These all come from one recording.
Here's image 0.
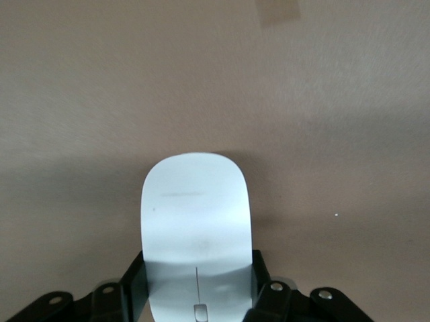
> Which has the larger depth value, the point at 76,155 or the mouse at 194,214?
point at 76,155
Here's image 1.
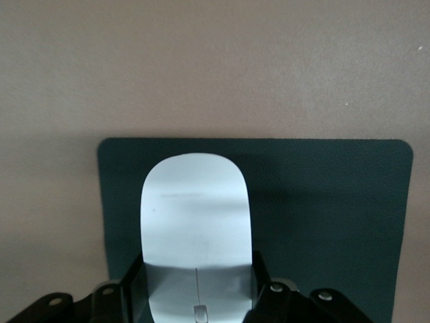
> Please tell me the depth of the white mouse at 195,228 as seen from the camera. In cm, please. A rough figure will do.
14
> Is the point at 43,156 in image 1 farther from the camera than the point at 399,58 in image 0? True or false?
True.
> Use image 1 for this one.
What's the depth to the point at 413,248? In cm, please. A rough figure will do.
17
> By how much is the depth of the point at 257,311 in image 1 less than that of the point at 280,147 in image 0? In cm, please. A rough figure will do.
7
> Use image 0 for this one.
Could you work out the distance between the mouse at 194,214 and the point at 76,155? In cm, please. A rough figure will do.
9
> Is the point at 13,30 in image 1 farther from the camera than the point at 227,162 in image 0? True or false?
True.
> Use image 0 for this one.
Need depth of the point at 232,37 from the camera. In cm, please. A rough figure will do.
15
